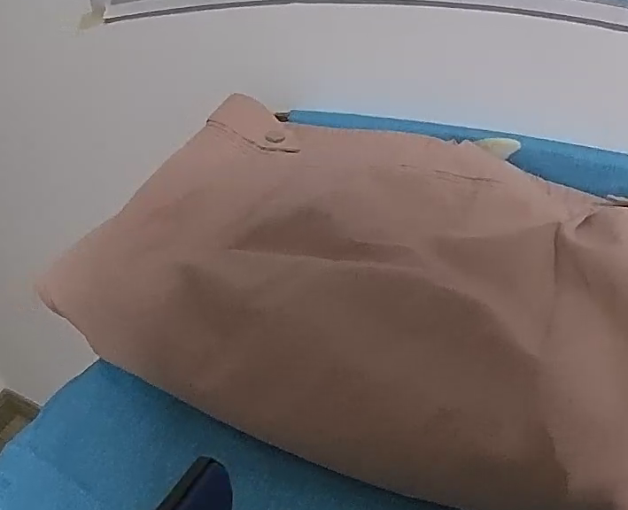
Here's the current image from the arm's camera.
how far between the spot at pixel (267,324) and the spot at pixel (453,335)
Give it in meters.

Close to 0.07 m.

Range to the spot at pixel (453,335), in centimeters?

Somewhere near 20 cm.

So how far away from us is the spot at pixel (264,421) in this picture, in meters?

That's 0.21 m.

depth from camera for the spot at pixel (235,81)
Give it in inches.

It's 17 in away.

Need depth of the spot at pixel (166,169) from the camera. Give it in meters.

Somewhere near 0.33 m.

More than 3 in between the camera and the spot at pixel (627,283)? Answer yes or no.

Yes.

